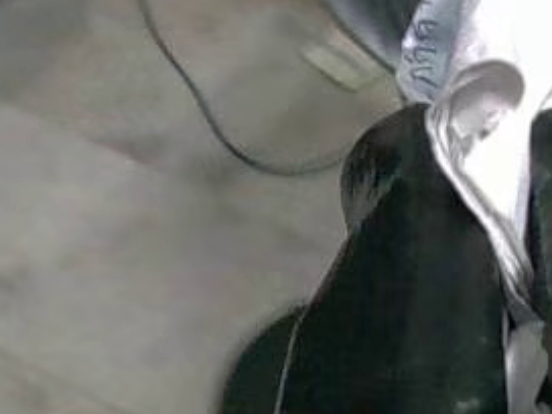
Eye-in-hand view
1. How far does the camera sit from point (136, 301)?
Its depth is about 96.9 cm.
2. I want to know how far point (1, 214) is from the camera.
102.5 cm.
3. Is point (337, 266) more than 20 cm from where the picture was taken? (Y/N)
N
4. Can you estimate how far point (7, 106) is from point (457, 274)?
About 114.5 cm, straight-line.
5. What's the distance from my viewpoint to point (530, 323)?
Depth: 6.8 cm.
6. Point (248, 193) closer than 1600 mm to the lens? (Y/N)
Y
